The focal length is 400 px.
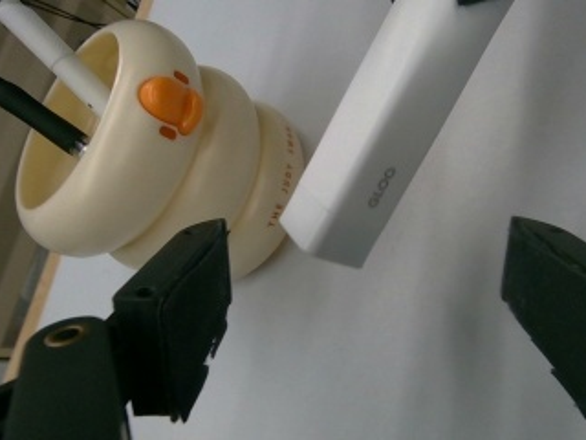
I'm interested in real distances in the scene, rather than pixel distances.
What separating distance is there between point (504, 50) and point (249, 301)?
167 millimetres

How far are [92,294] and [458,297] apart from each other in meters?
0.285

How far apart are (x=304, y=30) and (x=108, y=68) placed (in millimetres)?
121

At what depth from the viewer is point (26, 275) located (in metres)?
1.310

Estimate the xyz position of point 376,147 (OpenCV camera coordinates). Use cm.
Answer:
(1.9, -1.6, 8.8)

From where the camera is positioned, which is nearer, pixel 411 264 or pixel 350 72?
pixel 411 264

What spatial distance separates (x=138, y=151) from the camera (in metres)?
0.139

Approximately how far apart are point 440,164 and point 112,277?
25.6 cm

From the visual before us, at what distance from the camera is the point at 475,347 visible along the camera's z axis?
0.441ft

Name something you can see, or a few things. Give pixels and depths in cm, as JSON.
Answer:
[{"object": "black pen", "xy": [24, 105], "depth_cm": 18.2}, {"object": "white pen", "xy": [48, 43], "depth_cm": 17.4}]

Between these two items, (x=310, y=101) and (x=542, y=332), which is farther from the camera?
(x=310, y=101)

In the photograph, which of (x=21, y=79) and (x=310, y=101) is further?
(x=21, y=79)

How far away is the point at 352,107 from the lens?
9.3 cm

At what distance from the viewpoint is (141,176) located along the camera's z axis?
0.467 feet

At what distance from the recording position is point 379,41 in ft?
0.295

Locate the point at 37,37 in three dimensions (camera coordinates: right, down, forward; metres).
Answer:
(-0.105, -0.075, 0.173)

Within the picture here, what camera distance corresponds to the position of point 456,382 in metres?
0.135

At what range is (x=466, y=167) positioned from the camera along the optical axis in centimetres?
15.5
